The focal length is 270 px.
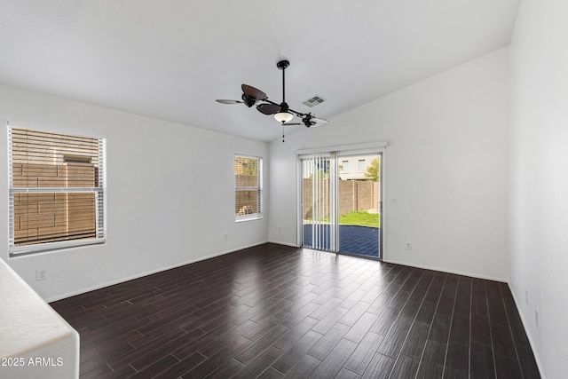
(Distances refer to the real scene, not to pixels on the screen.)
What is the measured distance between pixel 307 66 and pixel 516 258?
3.42m

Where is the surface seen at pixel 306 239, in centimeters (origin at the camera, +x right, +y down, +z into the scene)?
(52, 114, 617)

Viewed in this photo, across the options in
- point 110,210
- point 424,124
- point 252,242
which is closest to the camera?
point 110,210

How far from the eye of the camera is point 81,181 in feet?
11.9

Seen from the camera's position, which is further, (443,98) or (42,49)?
(443,98)

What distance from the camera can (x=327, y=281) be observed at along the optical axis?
3.98 metres

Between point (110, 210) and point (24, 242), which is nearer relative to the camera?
point (24, 242)

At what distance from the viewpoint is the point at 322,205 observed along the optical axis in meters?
5.80

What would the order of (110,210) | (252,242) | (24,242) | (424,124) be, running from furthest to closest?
(252,242) > (424,124) > (110,210) > (24,242)

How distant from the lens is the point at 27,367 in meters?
0.35

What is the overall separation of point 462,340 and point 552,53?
242cm

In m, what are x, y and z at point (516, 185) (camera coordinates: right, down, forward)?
(2.75, -0.04, 3.18)

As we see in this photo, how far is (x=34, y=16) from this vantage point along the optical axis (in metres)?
2.14

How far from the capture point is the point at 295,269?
180 inches

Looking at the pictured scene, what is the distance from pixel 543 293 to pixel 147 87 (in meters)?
4.47

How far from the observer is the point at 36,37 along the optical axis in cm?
236

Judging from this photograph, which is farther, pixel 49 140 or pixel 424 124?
pixel 424 124

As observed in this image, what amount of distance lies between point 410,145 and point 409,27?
2.11 metres

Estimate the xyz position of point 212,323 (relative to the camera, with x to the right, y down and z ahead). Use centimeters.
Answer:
(-74, 139, 279)

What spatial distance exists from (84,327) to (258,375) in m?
1.94

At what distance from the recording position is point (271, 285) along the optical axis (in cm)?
384

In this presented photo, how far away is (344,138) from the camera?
5383mm

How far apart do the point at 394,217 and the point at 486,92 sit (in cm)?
235
